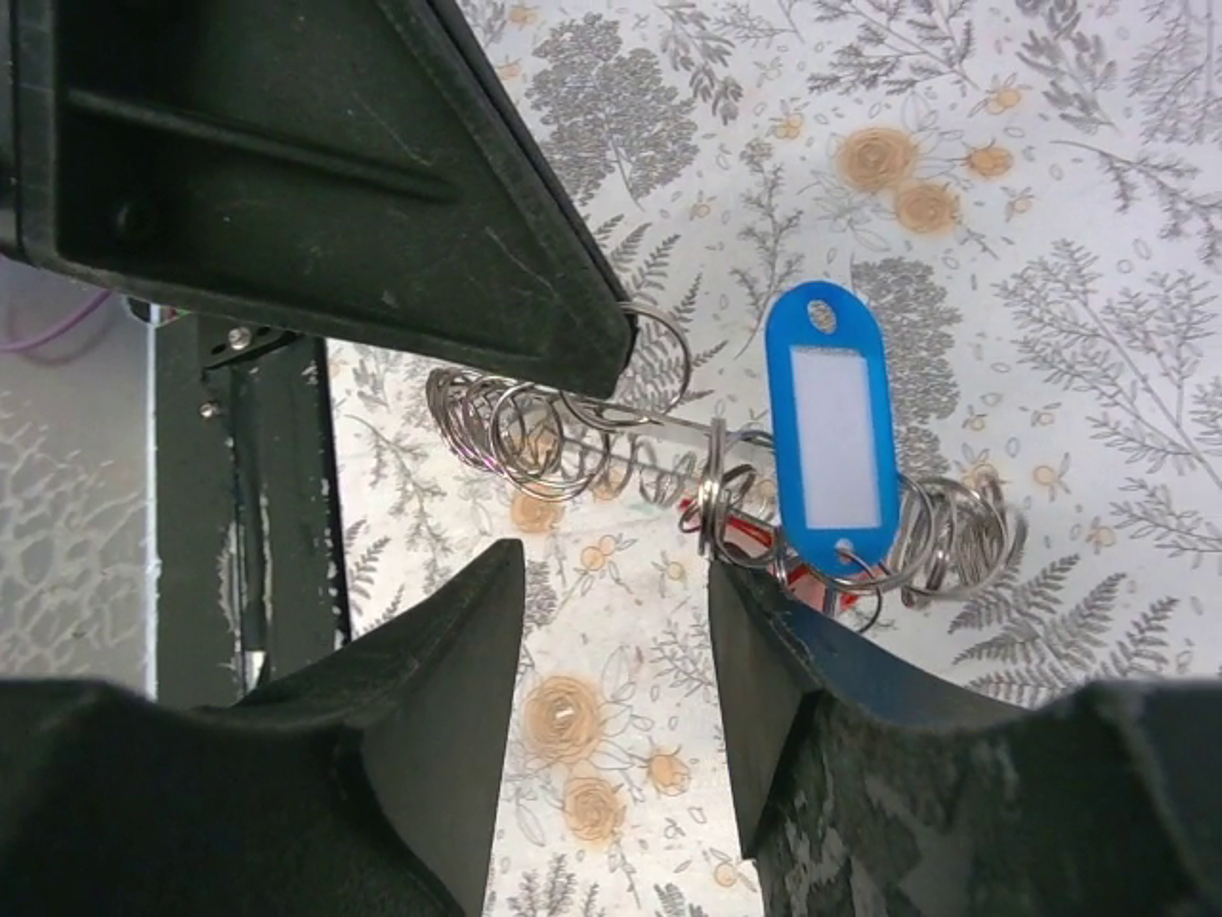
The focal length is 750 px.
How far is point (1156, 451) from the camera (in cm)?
31.4
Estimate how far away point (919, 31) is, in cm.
40.6
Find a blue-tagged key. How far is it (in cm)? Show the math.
Pixel: (837, 476)
Edges: (773, 434), (893, 423)
Size in the image = sqrt((893 - 773)^2 + (434 - 423)^2) = 121 px
True size: about 2.0 cm
Distance = focal length * true size / size in the image = 750 * 2.0 / 121 = 12.4 cm
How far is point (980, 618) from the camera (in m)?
0.315
